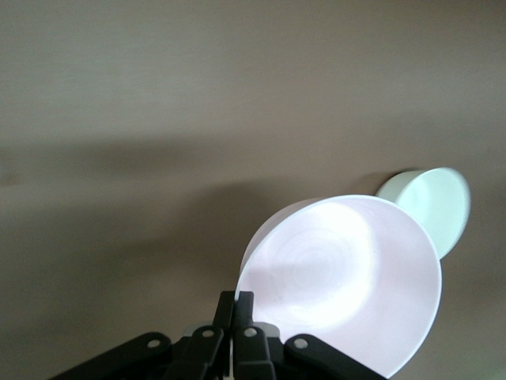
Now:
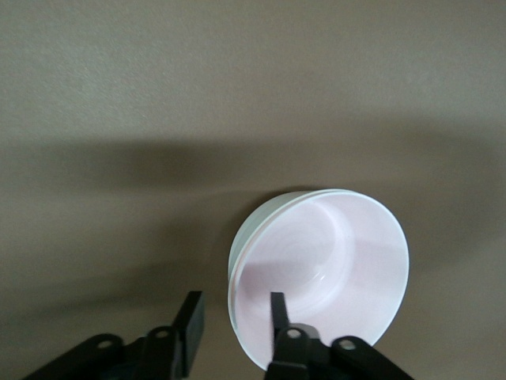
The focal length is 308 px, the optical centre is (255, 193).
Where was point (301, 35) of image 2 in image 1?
[405, 92]
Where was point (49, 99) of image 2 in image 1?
[292, 136]
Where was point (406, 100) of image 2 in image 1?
[457, 123]
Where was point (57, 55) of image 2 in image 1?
[297, 114]
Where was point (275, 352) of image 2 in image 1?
on the gripper
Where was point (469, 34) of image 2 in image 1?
[493, 81]
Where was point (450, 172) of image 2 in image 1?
[481, 164]
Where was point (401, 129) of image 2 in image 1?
[454, 140]
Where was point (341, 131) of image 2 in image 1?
[422, 144]
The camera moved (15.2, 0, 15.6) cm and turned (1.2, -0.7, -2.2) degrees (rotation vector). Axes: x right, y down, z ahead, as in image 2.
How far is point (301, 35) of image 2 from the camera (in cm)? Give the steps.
In image 1: (405, 92)
Lens distortion: small
Corrected for the turn = (405, 92) rotated by (-1.2, 0.7, 2.2) degrees = (412, 104)
Disparity in x = 412 - 301 = 111 px
Pixels from centre = 412 - 255 = 157 px
Depth = (focal length * move right - pixels from centre * move ahead) / disparity = (308 * 15.2 - 157 * 15.6) / 111 = (4681.6 - 2449.2) / 111 = 2232.4 / 111 = 20.1 cm
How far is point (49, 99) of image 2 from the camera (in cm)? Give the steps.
In image 1: (292, 136)
Lens distortion: small
Corrected for the turn = (292, 136) rotated by (-1.2, 0.7, 2.2) degrees = (298, 144)
Disparity in x = 298 - 49 = 249 px
Pixels from centre = 298 - 255 = 43 px
Depth = (focal length * move right - pixels from centre * move ahead) / disparity = (308 * 15.2 - 43 * 15.6) / 249 = (4681.6 - 670.8) / 249 = 4010.8 / 249 = 16.1 cm
